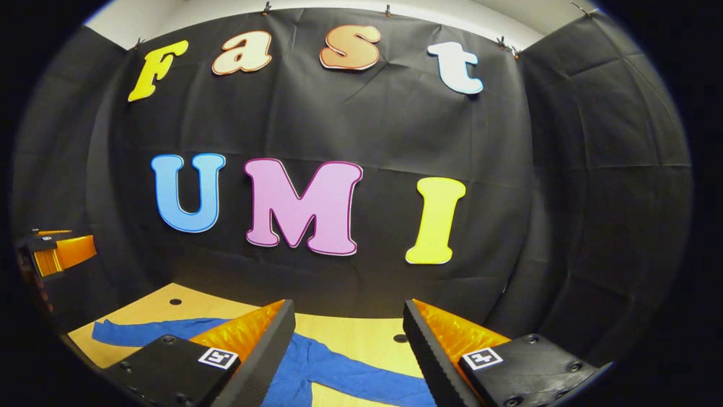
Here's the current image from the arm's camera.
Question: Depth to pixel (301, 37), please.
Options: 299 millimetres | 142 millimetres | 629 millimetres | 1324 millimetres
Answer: 629 millimetres

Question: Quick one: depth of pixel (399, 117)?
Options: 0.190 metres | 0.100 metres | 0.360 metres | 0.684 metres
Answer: 0.684 metres

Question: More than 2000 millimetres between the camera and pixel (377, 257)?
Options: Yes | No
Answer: No

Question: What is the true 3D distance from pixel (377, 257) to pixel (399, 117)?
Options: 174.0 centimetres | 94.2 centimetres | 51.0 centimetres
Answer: 51.0 centimetres

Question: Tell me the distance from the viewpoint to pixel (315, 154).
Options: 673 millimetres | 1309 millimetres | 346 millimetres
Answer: 673 millimetres

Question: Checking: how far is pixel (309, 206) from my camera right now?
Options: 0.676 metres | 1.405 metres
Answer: 0.676 metres

